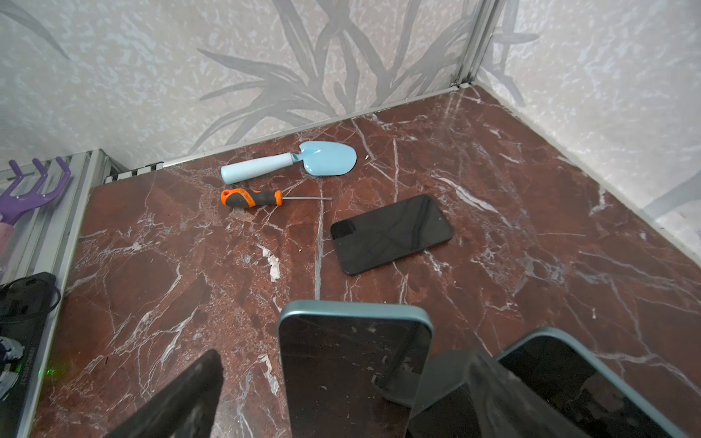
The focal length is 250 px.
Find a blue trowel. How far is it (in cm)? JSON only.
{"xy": [329, 158], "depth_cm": 37.5}
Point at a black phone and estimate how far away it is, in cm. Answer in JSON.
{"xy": [393, 231], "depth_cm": 31.0}
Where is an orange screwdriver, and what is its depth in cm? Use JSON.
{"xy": [244, 198], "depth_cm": 32.7}
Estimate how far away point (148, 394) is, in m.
0.231
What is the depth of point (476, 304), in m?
0.268
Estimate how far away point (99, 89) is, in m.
0.358
